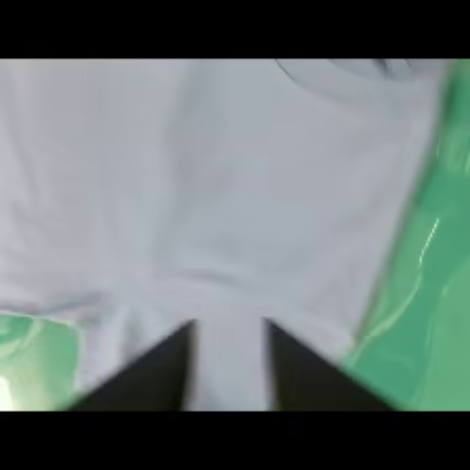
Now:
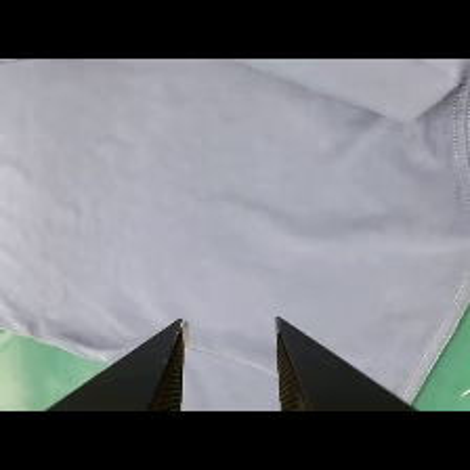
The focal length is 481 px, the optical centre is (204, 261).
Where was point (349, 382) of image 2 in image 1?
on the gripper
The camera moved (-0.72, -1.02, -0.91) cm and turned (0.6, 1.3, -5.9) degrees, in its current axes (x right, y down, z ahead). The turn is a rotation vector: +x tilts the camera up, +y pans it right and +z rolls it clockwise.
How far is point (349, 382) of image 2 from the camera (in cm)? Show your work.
Same point in image 1: it moves with the camera, so can't triangulate
Depth ≈ 11.3 cm
